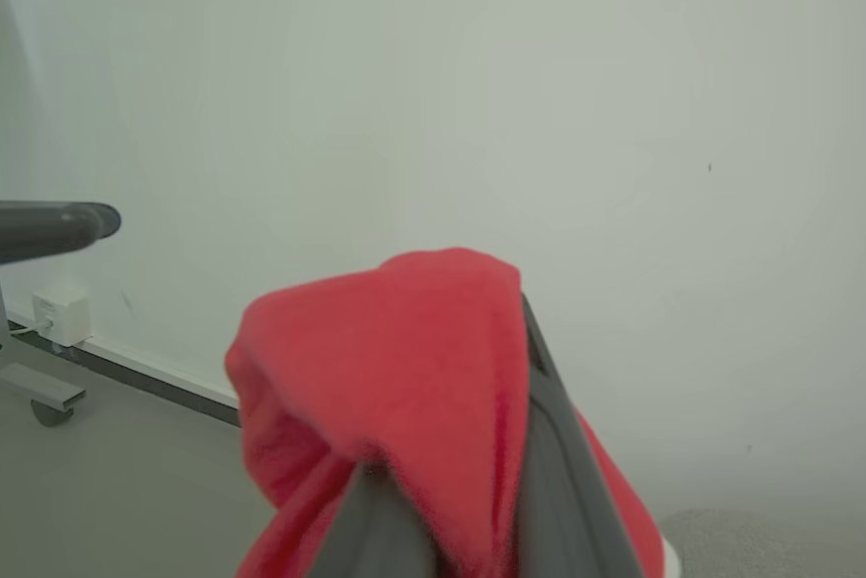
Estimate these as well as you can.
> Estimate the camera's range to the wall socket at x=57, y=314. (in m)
approx. 0.861 m
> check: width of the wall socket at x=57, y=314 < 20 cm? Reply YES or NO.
YES
